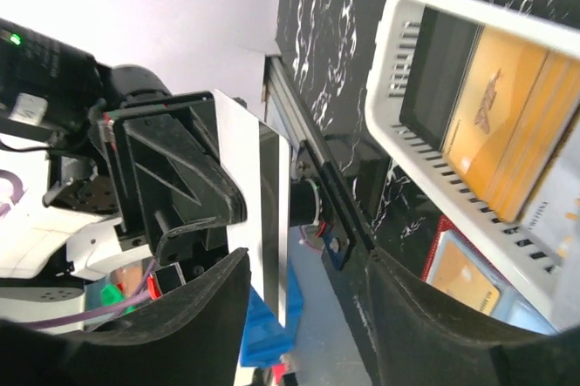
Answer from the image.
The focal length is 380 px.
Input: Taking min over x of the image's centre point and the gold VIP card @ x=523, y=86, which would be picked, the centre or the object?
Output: the centre
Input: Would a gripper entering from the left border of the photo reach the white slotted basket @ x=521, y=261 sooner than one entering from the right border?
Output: no
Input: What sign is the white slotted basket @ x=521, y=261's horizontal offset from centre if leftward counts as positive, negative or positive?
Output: negative
